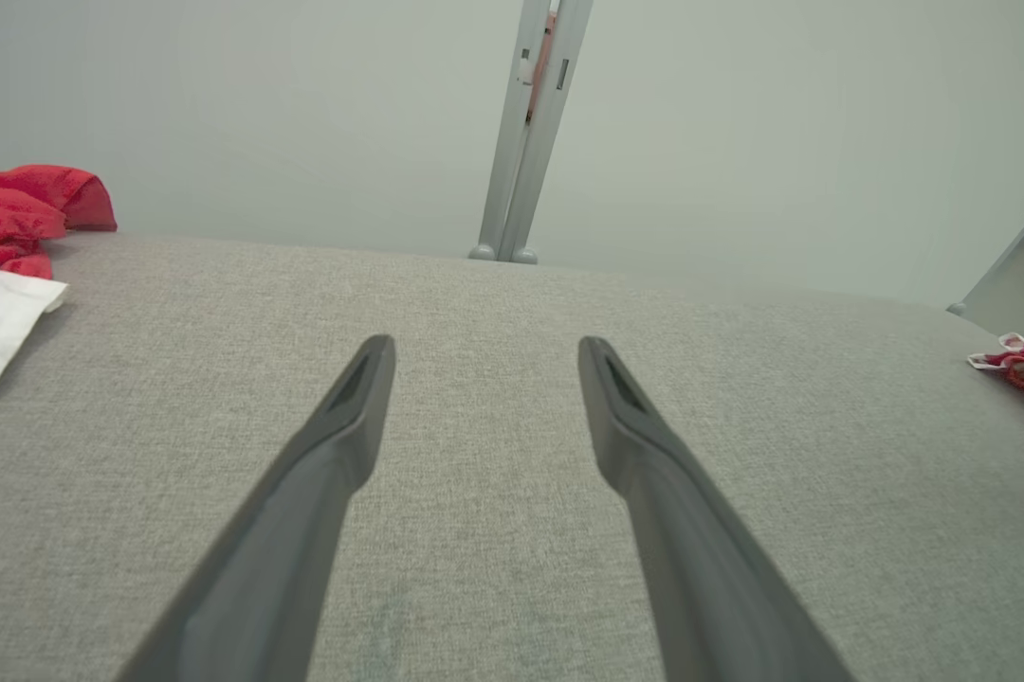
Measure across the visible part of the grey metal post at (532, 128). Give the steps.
Real size ≈ 7.8 cm
Opposite edges: (500, 122), (557, 134)
Size in pixels = √((557 - 500)² + (134 - 122)²) = 58 px
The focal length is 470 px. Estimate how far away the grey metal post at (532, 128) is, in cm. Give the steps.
Distance from the camera = focal length · real size / size in pixels = 470 · 7.8 / 58 = 63.2 cm
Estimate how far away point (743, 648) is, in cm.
4.9
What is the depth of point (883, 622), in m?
0.179
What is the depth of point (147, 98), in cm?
52.7
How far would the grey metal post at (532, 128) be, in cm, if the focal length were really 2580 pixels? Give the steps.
Distance from the camera = focal length · real size / size in pixels = 2580 · 7.8 / 58 = 347.0 cm
